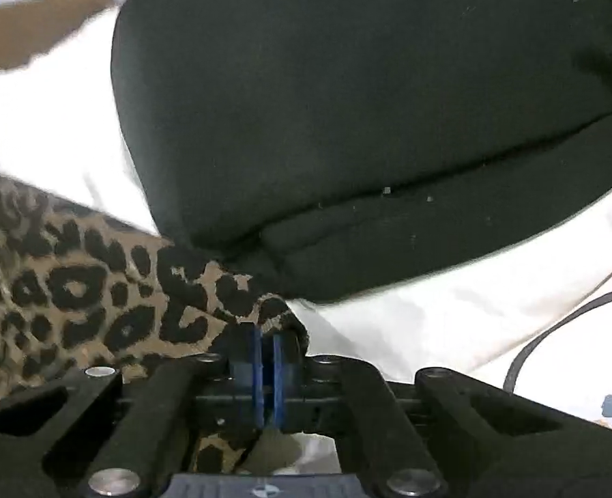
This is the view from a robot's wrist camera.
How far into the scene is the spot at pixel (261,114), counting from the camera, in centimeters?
Estimated at 20.6 cm.
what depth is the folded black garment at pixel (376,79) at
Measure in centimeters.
Its depth is about 19.3 cm.
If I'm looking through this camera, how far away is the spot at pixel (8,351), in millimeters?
It's 230 mm away.
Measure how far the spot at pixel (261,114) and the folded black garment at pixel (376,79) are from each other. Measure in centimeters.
Roughly 5.0 cm.
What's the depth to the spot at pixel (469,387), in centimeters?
It's roughly 8.4 cm from the lens.
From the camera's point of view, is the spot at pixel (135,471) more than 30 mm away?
Yes.
